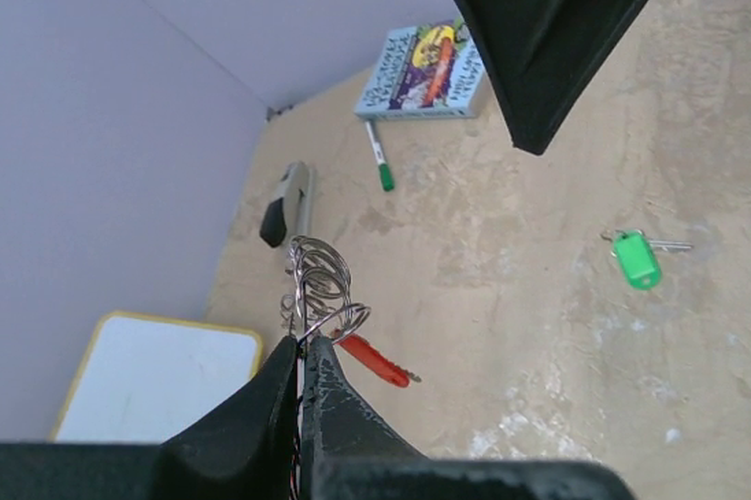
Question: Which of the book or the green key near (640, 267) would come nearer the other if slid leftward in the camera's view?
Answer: the green key

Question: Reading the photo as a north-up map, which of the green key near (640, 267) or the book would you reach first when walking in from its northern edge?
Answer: the book

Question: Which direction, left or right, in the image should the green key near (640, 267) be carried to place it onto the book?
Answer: left

